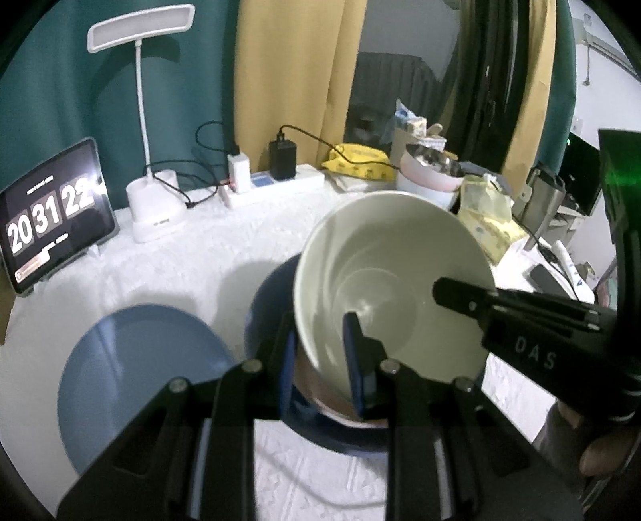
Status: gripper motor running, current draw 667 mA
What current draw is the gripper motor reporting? 667 mA
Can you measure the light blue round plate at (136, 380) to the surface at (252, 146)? 0.40 meters
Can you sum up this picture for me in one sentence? A black robotic gripper is handling a pale bowl above a table covered with a white cloth, with plates, a lamp and a tablet around it.
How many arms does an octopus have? Eight
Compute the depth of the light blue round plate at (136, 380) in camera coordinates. 0.16 meters
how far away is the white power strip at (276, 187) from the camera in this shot 0.41 meters
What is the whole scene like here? A black gripper reaches over a white-covered table where a pale bowl is tilted above darker dishes, with a blue plate lying to the left. Behind them are a white lamp, a tablet showing a clock, a power strip with chargers and some yellow packages. Teal and yellow curtains hang at the back.
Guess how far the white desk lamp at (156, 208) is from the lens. 0.32 meters
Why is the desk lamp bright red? It isn't red; the lamp is white.
